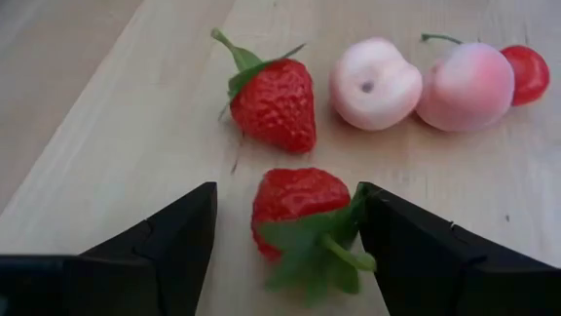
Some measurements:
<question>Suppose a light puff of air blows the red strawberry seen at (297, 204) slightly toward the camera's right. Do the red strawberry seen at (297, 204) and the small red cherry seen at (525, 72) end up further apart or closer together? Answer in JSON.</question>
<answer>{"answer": "closer together"}</answer>
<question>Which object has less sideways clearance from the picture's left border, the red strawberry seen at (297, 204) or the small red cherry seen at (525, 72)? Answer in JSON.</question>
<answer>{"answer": "the red strawberry"}</answer>
